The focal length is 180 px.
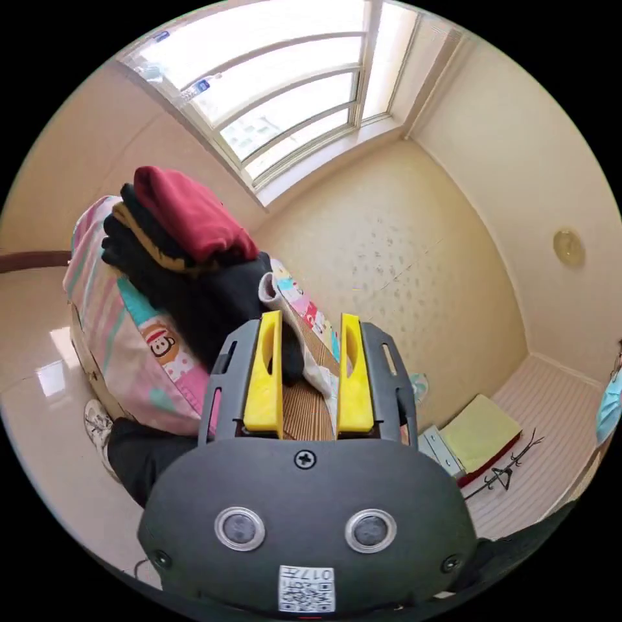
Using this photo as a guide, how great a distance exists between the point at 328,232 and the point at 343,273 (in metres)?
0.51

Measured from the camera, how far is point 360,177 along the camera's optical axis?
1.85m

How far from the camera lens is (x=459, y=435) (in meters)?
1.90

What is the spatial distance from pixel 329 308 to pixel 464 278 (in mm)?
1887

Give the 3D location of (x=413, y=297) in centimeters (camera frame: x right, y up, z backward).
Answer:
(121.4, 24.5, -204.5)

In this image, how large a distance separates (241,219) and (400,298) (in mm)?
1984

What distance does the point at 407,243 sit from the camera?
1.95 metres

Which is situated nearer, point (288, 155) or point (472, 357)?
point (288, 155)

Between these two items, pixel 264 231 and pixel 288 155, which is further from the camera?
pixel 264 231

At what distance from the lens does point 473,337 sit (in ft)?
6.66

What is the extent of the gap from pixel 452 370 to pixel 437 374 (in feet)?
0.87

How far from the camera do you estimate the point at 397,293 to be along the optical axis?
2054mm

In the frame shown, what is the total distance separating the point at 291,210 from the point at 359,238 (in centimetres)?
87.8

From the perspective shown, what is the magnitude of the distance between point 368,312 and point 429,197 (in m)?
1.76

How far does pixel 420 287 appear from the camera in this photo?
201.8 centimetres

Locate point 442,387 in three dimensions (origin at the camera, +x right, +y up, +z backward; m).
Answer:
(1.885, -1.024, -2.188)

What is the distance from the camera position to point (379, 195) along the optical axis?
6.154 feet

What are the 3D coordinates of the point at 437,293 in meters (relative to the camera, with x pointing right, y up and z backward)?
(1.571, 0.303, -2.005)

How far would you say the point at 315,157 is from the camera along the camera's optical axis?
4.809ft

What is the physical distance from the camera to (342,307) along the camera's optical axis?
2121 mm
